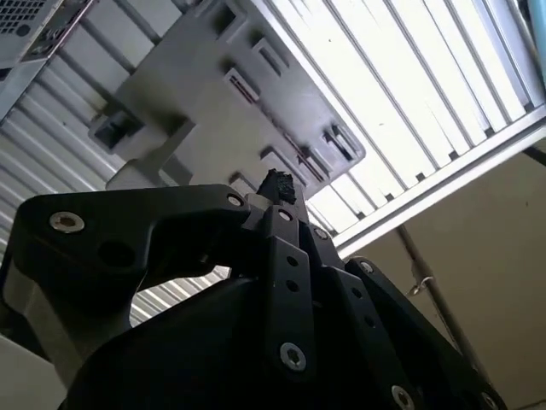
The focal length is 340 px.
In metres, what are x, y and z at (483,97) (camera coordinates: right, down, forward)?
(0.209, -0.105, 0.331)

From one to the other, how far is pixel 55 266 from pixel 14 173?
1.356ft

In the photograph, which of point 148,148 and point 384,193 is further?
point 384,193

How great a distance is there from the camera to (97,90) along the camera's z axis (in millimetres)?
337

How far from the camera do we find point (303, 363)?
0.205ft

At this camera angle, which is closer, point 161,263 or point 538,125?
point 161,263

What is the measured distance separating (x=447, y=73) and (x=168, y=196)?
32.5cm

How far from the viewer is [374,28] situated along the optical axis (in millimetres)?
303

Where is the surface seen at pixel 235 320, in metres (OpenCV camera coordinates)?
(-0.008, 0.025, 0.074)

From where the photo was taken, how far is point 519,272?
1.423 meters

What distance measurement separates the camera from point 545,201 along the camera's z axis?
1.244 metres

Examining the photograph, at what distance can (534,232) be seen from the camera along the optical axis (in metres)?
1.321

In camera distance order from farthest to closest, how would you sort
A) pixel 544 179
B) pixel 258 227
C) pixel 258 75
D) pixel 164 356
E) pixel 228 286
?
pixel 544 179
pixel 258 75
pixel 258 227
pixel 228 286
pixel 164 356

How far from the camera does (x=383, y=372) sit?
6.7cm

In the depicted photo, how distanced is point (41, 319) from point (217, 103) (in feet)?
0.963

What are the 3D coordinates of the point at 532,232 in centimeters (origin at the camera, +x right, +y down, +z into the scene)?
(103.2, 11.2, 132.2)

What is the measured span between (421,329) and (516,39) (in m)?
0.334

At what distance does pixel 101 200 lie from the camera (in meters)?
0.080

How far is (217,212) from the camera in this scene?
0.098 metres

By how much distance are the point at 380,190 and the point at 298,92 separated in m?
0.149

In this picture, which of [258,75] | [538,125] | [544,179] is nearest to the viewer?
[258,75]

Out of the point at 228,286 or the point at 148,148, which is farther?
the point at 148,148

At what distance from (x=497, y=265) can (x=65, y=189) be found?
62.76 inches
